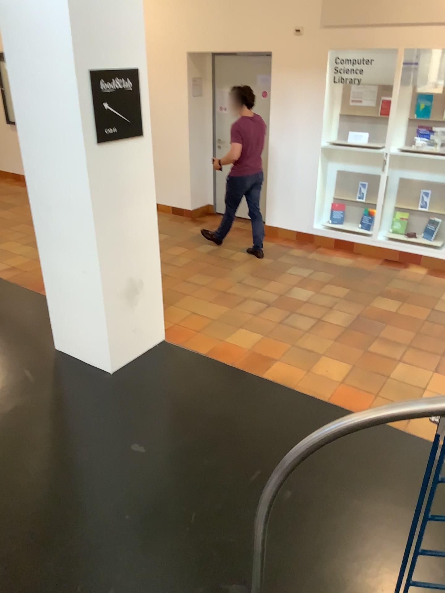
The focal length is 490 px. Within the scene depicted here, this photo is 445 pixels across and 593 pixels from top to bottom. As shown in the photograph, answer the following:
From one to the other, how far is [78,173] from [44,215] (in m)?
0.57

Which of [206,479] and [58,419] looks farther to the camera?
[58,419]

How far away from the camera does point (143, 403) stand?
10.7 ft

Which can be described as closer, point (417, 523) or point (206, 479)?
point (417, 523)

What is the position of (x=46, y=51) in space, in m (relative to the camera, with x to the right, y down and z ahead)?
(-0.99, -1.35, 2.79)

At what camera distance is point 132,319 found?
3594 millimetres

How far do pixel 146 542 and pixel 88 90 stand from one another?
241cm

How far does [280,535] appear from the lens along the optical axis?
91.6 inches

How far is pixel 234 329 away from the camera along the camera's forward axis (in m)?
4.12

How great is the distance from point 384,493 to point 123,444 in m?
1.47

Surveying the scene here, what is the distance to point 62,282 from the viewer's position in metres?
3.52

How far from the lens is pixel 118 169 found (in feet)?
10.2

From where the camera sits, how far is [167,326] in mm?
4172

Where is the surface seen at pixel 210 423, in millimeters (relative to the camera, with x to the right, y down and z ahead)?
(-66, 833, 3068)

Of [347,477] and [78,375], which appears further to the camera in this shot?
[78,375]

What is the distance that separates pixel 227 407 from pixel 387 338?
1.54 metres

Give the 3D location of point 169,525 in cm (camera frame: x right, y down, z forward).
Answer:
(-25, 114, 239)

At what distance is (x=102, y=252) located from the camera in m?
3.23

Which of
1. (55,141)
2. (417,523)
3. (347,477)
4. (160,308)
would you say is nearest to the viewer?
(417,523)

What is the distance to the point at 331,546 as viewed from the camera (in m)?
2.28

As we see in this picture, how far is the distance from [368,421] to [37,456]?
2285 mm

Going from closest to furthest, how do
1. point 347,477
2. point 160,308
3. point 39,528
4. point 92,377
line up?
point 39,528 < point 347,477 < point 92,377 < point 160,308

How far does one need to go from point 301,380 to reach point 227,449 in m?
0.86
